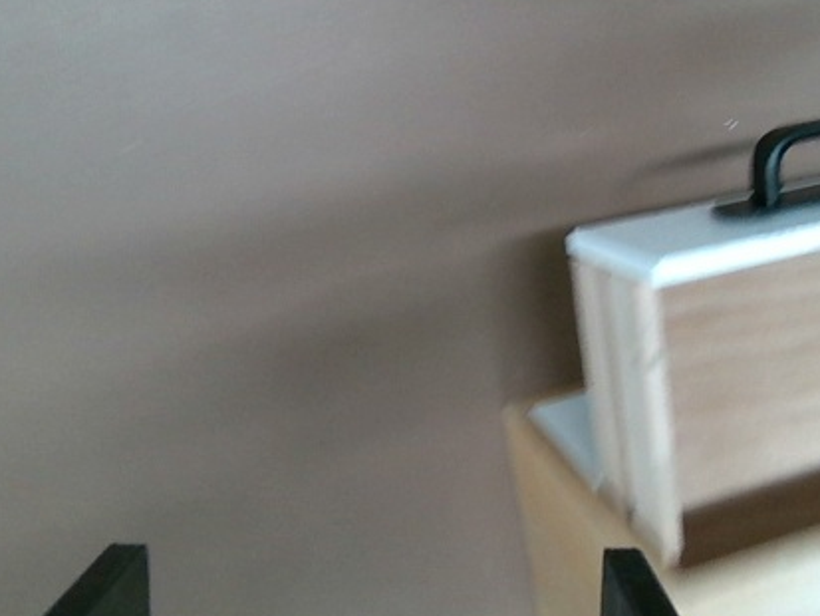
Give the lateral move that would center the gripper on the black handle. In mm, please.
right 162 mm
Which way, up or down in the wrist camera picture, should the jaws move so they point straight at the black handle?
up
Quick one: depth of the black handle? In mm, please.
343 mm
